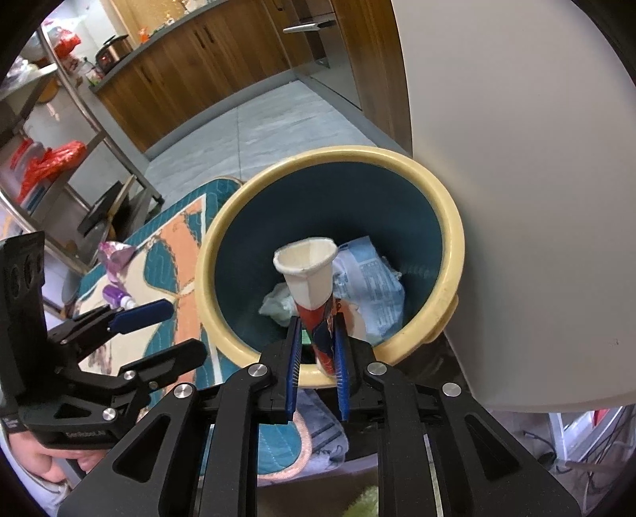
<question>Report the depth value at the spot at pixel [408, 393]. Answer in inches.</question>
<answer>About 2.5 in.</answer>
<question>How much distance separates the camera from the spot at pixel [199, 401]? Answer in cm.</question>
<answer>About 6.5 cm.</answer>
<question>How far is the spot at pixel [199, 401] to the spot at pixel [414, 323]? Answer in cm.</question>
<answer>About 13.4 cm.</answer>
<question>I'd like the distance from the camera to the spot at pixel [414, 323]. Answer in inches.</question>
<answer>About 5.9 in.</answer>
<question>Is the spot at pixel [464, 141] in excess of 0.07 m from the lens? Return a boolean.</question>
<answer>True</answer>
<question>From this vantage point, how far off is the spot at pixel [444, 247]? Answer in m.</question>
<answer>About 0.179 m.</answer>
